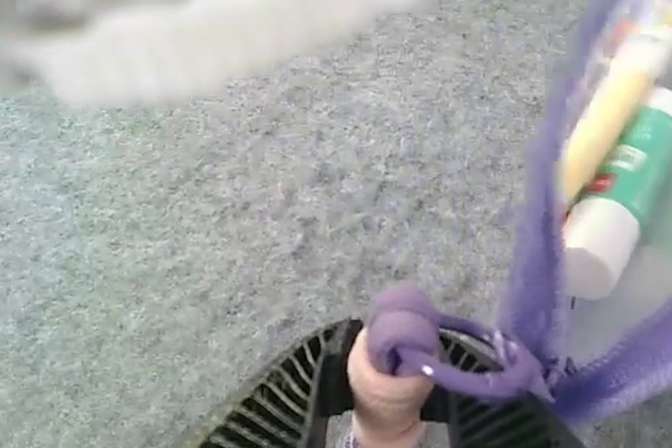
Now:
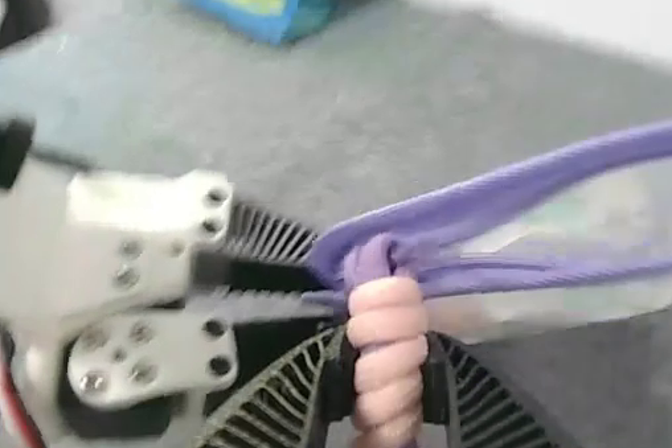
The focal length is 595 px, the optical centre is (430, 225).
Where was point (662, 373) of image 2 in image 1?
out of view
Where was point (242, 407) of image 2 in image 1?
on the gripper
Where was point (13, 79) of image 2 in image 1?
out of view
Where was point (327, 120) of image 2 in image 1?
[327, 32]
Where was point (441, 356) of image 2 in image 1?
on the gripper
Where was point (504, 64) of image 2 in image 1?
out of view
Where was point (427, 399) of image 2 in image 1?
on the gripper
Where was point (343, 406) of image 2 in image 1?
on the gripper
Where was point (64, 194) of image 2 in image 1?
out of view
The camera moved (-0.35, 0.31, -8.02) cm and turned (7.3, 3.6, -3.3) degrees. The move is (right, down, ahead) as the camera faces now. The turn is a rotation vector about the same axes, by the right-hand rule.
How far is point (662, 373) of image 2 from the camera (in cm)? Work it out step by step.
Same point in image 1: out of view, so can't triangulate
Depth ≈ 31.7 cm
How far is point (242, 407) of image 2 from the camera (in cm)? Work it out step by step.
Same point in image 1: it moves with the camera, so can't triangulate
Depth ≈ 9.9 cm
